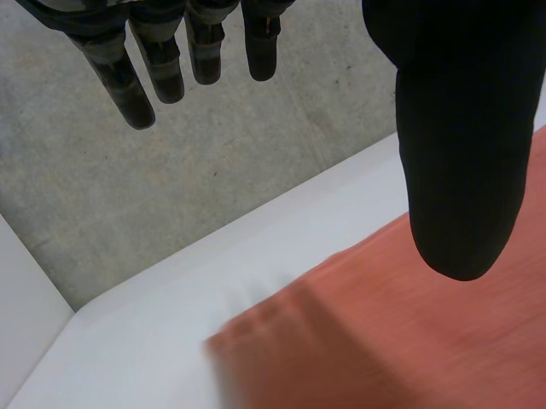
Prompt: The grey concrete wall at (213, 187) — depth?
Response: Roughly 66.2 cm.

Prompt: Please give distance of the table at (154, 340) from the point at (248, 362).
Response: Roughly 15.3 cm.

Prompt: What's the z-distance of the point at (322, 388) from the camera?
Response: Roughly 21.0 cm.

